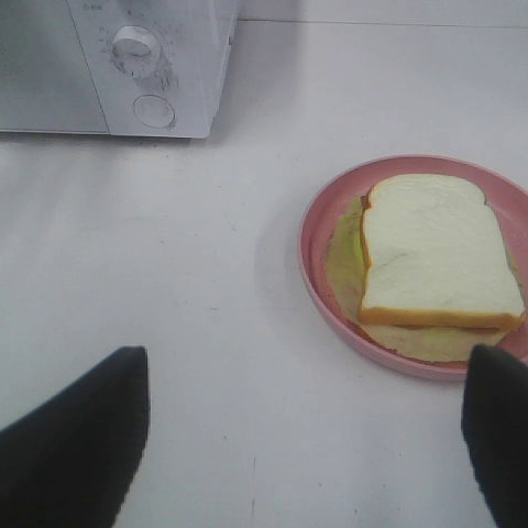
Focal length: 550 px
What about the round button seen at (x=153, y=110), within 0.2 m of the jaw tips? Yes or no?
No

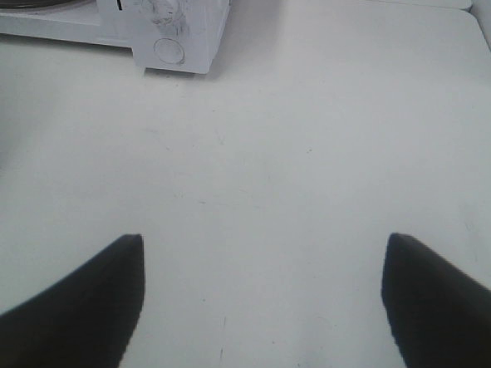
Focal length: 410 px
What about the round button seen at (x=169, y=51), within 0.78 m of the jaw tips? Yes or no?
Yes

